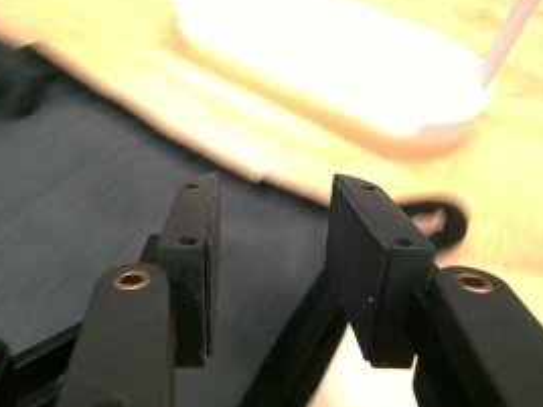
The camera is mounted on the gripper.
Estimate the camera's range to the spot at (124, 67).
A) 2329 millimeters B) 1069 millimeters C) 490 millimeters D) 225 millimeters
D)
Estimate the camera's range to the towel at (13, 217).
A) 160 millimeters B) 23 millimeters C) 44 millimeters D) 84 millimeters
A)
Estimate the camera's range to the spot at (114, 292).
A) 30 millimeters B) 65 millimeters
B)
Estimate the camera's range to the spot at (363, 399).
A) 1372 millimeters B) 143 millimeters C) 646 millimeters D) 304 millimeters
B)
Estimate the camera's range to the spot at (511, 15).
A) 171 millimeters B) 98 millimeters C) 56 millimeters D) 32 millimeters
A)
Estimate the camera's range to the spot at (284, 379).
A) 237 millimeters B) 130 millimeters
B)
